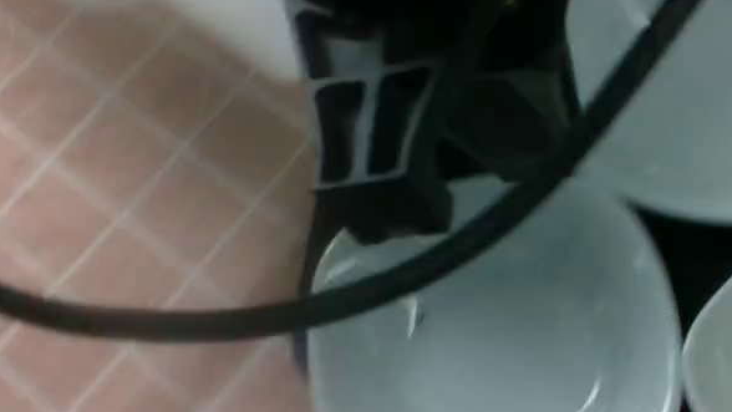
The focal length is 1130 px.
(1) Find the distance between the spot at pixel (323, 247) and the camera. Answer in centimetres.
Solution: About 43.0 centimetres from the camera.
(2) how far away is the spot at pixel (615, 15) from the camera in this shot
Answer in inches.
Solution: 16.8 inches, roughly.
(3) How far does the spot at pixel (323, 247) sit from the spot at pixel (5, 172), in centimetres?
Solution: They're about 17.6 centimetres apart.
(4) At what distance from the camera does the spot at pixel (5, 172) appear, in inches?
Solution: Roughly 20.9 inches from the viewpoint.
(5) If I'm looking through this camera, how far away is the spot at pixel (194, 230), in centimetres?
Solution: I'd say 48.3 centimetres.
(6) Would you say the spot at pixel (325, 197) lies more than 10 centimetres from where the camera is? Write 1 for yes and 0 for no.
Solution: 1
